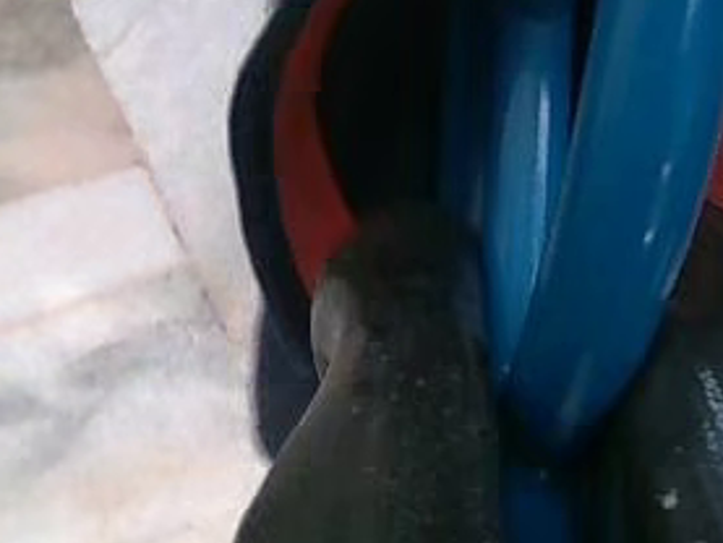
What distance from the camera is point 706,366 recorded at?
66 millimetres

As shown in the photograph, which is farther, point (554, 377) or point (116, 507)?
point (116, 507)

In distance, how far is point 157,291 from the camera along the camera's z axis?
0.900 meters

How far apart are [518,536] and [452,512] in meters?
0.015

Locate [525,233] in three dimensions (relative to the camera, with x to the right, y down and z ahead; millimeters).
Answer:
(12, -3, 78)

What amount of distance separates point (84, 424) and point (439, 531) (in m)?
0.839

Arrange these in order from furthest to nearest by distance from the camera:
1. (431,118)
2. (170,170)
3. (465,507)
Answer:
(170,170) > (431,118) > (465,507)

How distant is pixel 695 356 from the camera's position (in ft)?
0.219

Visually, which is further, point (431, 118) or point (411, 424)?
point (431, 118)

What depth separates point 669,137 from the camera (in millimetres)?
63

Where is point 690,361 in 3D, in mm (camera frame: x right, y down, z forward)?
(21, 6, 66)

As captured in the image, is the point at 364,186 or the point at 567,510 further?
the point at 364,186

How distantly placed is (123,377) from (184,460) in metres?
0.089

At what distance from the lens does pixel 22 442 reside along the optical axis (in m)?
0.859

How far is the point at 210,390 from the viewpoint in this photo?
0.861 m

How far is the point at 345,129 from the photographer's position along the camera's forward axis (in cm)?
11.3

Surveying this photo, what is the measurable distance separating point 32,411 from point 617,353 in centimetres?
85.6

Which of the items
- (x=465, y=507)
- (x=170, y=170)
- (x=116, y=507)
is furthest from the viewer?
(x=170, y=170)

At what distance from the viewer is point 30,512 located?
836 mm

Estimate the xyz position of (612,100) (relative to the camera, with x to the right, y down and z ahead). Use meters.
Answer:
(0.015, -0.010, 0.064)

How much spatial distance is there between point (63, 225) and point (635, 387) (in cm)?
91.1

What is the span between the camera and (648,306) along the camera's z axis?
0.067 m
